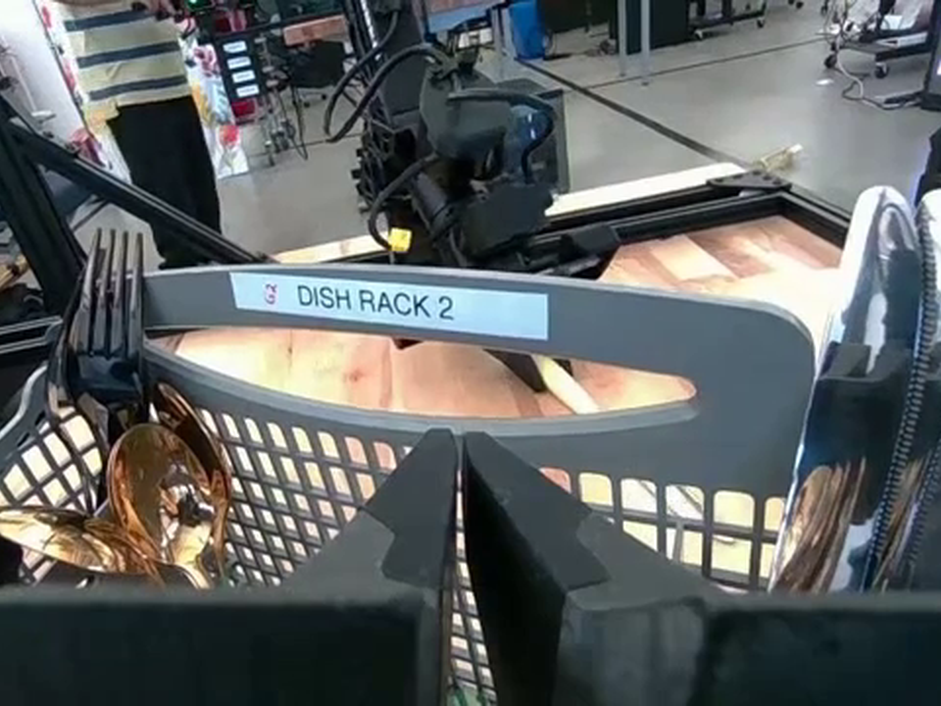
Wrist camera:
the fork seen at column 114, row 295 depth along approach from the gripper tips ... 116 millimetres.
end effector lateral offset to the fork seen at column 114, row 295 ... 109 millimetres left.
